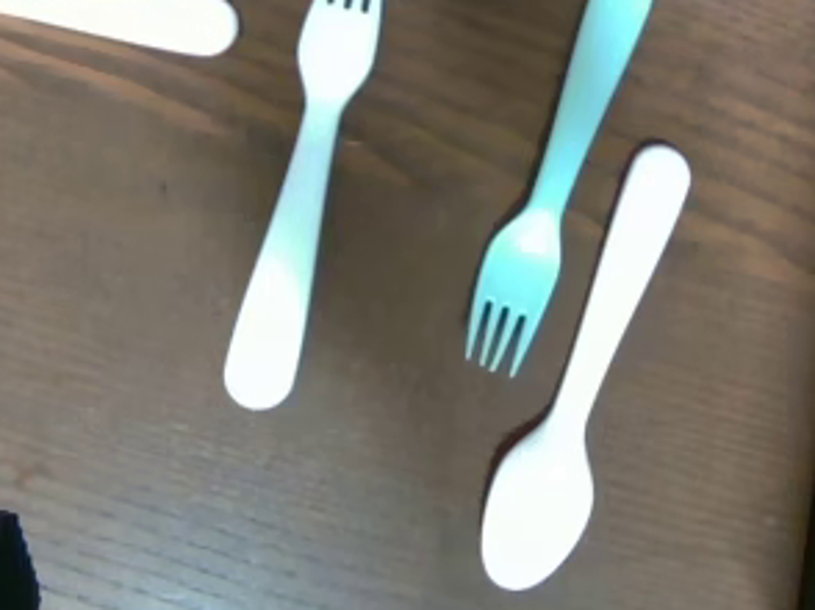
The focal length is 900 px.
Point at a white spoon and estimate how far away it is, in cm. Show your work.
Position in the image: (539, 492)
Endpoints: (513, 588), (646, 147)
Span in pixels = √((646 - 513)² + (588 - 147)²) = 461 px
Actual span ≈ 15.7 cm
Distance = focal length × actual span / span in pixels = 900 × 15.7 / 461 = 30.7 cm
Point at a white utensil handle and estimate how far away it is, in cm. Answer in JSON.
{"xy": [159, 18], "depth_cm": 30.9}
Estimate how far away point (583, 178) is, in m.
0.322
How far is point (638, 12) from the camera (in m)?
0.331
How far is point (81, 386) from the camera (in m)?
0.286
